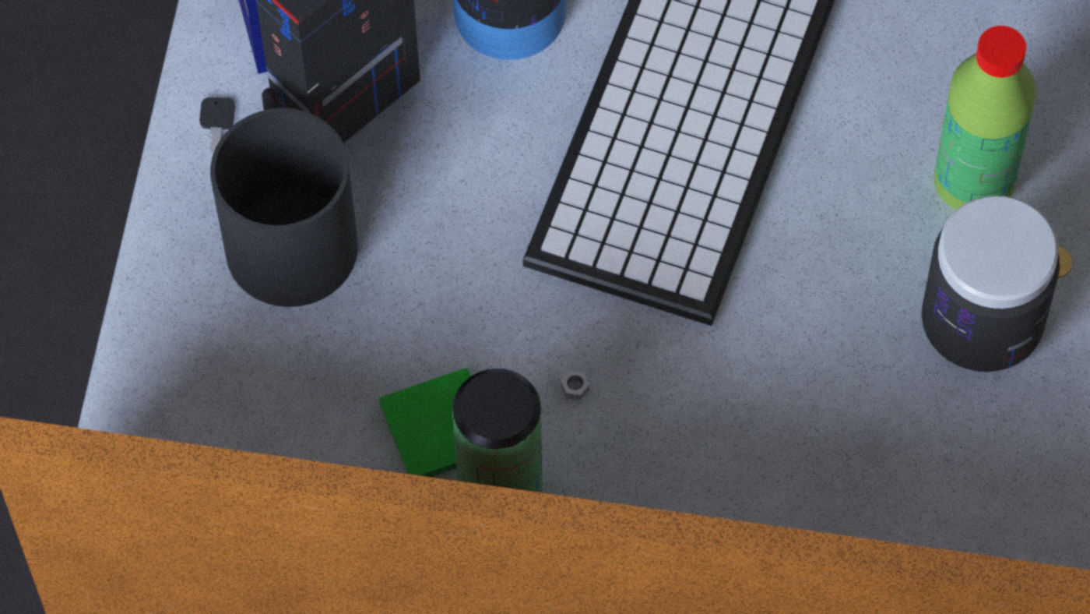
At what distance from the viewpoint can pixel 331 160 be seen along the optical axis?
227.4cm

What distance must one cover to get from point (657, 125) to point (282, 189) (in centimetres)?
25.1

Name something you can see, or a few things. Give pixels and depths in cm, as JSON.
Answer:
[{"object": "tile", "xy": [425, 423], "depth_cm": 225.4}, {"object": "bottle", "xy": [986, 120], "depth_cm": 222.0}]

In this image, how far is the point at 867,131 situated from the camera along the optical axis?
2.357 m

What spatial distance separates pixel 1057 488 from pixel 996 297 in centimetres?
14.0

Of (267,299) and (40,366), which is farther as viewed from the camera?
(40,366)

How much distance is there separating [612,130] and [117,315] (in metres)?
0.347

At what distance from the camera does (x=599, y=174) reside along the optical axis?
232.8cm

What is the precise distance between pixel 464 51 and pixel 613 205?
0.533ft

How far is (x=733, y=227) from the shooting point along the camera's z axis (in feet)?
7.578

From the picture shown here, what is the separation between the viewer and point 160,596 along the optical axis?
2235 mm

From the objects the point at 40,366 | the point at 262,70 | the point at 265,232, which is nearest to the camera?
the point at 265,232

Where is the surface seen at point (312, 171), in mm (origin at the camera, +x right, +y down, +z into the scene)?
(-151, -88, 2307)

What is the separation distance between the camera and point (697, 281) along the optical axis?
228.9cm

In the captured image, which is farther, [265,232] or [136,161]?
[136,161]

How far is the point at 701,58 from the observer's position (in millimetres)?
2366

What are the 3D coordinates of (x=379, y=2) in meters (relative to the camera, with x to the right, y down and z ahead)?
(-0.105, -0.193, 2.250)

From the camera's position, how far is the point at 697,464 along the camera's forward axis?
7.381ft
